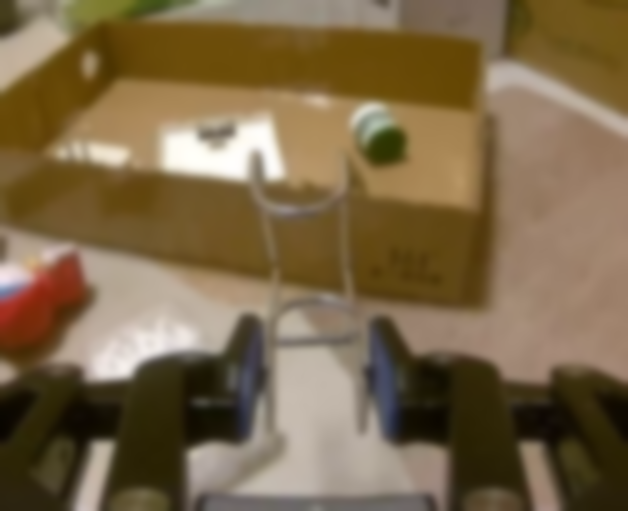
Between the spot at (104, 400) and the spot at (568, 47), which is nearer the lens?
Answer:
The spot at (104, 400) is nearer the lens.
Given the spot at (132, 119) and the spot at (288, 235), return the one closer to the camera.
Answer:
The nearer one is the spot at (288, 235).
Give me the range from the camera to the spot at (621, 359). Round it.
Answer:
That's 28 cm.
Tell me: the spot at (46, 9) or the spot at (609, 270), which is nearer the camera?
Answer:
Should be the spot at (609, 270).
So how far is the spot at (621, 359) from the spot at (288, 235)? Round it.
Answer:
19 cm or so.
